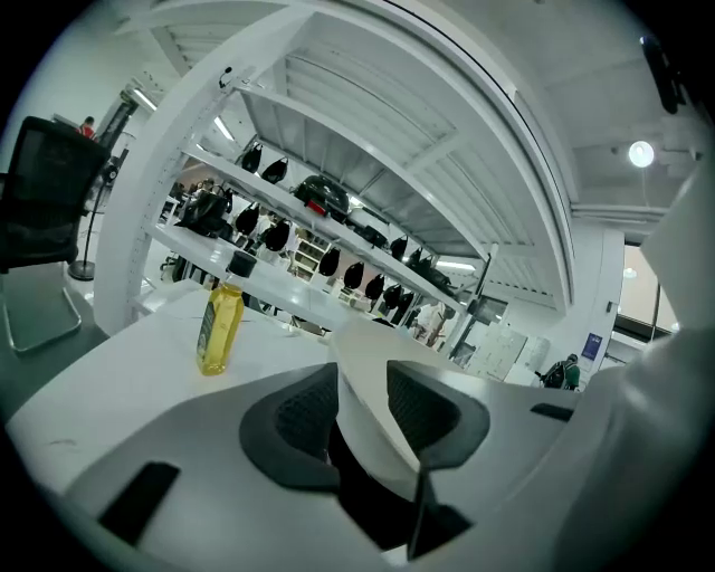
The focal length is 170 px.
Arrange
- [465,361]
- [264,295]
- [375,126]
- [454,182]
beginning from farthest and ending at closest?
[465,361], [454,182], [375,126], [264,295]

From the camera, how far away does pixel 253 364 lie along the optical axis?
0.285m

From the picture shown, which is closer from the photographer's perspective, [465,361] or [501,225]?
[501,225]

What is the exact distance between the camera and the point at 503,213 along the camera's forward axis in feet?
5.647

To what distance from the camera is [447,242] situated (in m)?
1.271

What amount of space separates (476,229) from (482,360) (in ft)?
8.712

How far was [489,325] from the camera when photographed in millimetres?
3158

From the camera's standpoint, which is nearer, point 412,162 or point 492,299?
point 412,162

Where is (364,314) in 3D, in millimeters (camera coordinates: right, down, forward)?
(41, 248, 1354)

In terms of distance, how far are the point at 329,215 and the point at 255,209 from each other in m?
0.861

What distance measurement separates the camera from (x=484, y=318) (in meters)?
3.787

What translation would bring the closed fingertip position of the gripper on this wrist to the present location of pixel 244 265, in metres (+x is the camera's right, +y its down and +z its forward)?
(-0.164, -0.079, 0.091)

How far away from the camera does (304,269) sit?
502.6 cm

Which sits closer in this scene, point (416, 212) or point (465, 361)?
point (416, 212)

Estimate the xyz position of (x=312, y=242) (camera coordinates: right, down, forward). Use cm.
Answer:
(-143.3, -124.1, 491.6)

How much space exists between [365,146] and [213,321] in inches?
36.18

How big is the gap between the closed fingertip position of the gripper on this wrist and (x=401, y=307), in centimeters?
161.3

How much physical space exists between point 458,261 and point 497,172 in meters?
2.064

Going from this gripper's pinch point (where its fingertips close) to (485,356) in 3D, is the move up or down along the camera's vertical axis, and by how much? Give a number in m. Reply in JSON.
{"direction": "down", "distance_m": 1.484}

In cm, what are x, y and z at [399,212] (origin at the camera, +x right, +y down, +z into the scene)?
(31.1, -56.0, 124.9)

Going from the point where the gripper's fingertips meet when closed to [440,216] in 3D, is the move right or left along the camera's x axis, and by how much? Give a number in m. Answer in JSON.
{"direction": "right", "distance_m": 0.485}

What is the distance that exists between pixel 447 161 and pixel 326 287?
14.594ft

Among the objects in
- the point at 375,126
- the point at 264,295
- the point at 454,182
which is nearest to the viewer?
the point at 264,295

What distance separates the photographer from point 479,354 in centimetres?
302.8

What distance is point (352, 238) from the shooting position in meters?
0.777

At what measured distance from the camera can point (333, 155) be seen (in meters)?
0.909

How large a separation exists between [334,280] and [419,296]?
392.7 cm
